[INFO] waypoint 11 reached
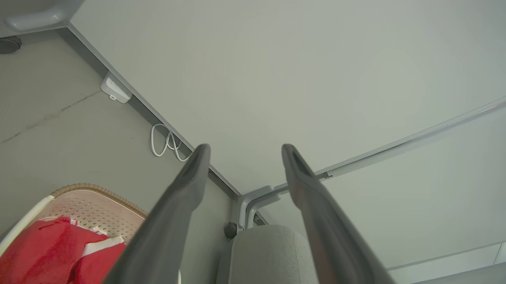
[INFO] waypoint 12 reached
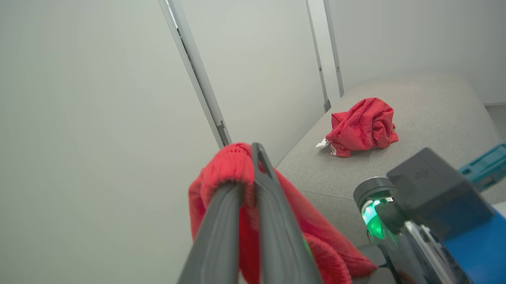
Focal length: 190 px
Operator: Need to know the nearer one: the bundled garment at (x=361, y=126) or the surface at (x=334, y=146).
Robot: The bundled garment at (x=361, y=126).
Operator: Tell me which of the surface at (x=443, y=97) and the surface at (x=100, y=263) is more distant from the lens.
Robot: The surface at (x=443, y=97).
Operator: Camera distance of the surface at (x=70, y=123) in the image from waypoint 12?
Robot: 44.4 cm.
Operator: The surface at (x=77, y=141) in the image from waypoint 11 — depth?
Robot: 50.6 cm.
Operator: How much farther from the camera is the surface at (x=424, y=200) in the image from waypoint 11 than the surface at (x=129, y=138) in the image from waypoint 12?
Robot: 39.2 cm.
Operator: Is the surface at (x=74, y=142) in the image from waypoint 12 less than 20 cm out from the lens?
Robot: No.
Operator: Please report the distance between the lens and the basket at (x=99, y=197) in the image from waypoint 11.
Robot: 37.3 cm.
